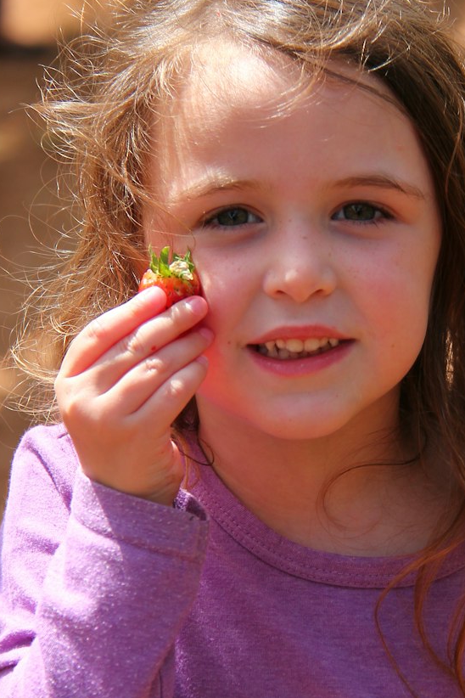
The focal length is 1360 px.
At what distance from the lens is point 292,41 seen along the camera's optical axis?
1.52m

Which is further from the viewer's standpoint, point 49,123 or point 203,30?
point 49,123

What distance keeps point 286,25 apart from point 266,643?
0.69 meters

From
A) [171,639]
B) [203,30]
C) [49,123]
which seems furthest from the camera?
[49,123]

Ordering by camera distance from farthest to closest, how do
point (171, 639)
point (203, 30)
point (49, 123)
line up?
point (49, 123) > point (203, 30) > point (171, 639)

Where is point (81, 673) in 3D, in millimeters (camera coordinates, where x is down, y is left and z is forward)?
(316, 147, 1319)

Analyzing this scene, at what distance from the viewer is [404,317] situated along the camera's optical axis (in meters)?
1.48

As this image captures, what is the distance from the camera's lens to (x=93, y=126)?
1769mm

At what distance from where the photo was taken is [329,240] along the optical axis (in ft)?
4.77

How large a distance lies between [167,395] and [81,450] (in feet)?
0.35

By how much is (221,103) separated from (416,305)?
304mm

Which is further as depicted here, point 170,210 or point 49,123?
point 49,123

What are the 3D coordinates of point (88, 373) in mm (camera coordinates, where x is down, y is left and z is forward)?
(26, 151, 1443)

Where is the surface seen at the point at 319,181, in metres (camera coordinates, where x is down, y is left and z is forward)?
(-0.18, -0.09, 1.45)

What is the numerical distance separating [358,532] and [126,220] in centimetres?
47

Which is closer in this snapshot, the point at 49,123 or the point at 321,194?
the point at 321,194

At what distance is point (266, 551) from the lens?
1518mm

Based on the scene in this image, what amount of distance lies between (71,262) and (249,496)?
450 millimetres

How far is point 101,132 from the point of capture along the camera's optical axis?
68.3 inches

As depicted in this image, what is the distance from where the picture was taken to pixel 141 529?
1.36 meters

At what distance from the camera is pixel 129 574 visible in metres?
1.34

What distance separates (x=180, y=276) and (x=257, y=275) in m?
0.09

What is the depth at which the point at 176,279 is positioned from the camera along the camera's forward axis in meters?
1.46
